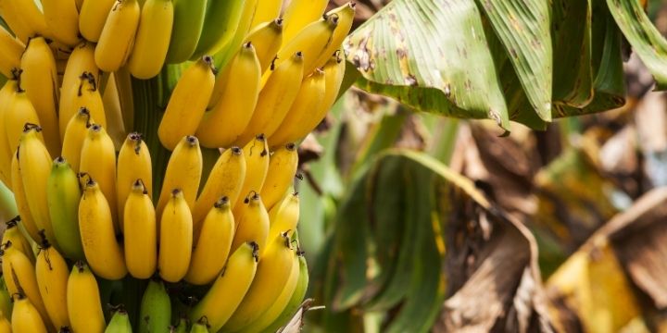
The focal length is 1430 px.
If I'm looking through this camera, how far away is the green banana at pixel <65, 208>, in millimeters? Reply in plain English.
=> Looking through the camera, the green banana at pixel <65, 208> is about 1349 millimeters away.
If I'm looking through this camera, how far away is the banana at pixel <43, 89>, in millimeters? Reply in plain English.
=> Looking through the camera, the banana at pixel <43, 89> is about 1398 millimeters away.
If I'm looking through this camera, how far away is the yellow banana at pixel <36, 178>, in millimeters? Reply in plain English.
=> Looking through the camera, the yellow banana at pixel <36, 178> is about 1355 millimeters away.
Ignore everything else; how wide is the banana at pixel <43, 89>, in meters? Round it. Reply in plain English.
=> The width of the banana at pixel <43, 89> is 0.03 meters.
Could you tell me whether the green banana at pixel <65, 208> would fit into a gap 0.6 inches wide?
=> no
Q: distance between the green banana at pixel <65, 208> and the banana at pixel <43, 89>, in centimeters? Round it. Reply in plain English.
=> The vector from the green banana at pixel <65, 208> to the banana at pixel <43, 89> has a length of 13 centimeters.
